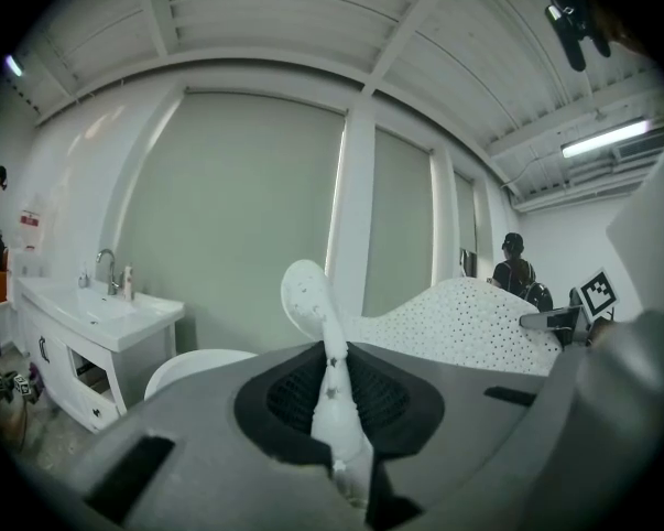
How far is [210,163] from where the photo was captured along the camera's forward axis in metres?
0.884

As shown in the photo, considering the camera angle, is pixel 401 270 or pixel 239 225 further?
pixel 401 270

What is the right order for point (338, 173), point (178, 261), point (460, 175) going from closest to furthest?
point (178, 261), point (338, 173), point (460, 175)

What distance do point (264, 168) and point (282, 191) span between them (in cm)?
21.8

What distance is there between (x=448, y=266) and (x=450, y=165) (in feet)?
3.481

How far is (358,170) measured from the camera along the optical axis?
3.534ft

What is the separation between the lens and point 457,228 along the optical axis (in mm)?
1280

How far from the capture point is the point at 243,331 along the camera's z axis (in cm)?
93.1

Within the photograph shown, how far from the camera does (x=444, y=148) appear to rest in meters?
1.338

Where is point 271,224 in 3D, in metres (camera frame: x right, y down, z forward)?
(-0.386, -0.262, 1.005)

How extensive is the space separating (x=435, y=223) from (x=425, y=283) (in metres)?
0.600

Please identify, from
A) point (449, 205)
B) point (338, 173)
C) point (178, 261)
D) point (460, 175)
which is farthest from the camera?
point (460, 175)

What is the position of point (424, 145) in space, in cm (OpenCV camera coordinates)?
(101.1, -130.4, 143.3)

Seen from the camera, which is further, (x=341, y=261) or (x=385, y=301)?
(x=385, y=301)

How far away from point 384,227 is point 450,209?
700mm

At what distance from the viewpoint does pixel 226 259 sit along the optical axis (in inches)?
36.17

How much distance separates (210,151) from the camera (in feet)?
2.885

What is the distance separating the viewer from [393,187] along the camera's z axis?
131.8cm

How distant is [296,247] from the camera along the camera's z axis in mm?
1049

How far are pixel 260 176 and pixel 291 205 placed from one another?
0.296m

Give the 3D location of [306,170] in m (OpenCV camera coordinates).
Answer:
(-0.181, -0.680, 1.079)

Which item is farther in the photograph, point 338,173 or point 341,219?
point 338,173

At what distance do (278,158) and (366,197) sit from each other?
686mm
